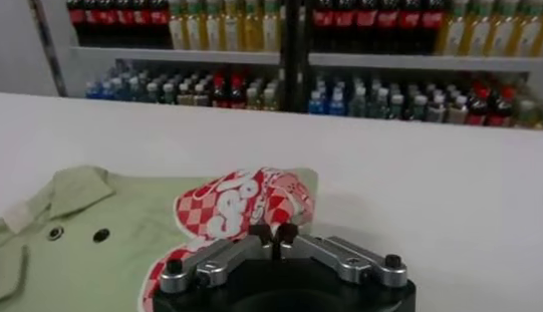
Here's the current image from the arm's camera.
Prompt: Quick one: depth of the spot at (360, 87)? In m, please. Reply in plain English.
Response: Maybe 1.27 m.

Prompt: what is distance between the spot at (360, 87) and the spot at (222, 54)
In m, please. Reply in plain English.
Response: About 0.54 m, straight-line.

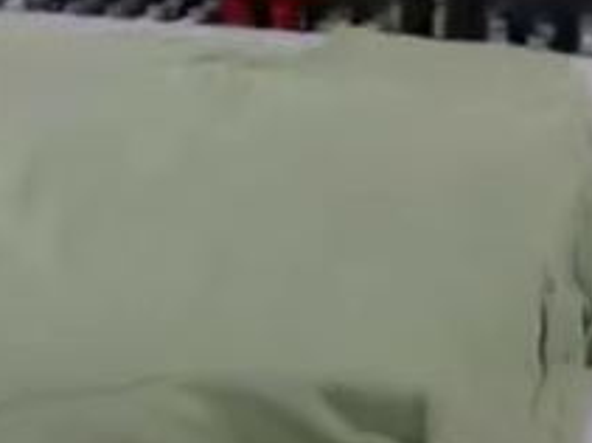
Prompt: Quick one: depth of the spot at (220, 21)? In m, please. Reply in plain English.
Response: Maybe 1.61 m.

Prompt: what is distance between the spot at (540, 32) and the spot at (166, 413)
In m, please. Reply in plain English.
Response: About 1.32 m, straight-line.

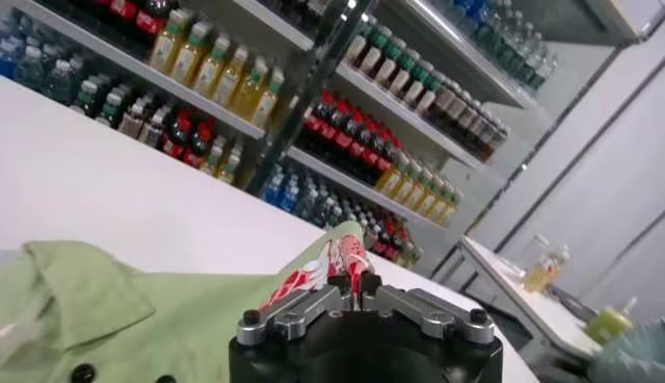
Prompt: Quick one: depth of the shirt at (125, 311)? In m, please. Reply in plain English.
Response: Maybe 0.28 m.

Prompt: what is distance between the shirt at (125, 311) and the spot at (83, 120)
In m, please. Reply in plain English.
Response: About 0.33 m, straight-line.

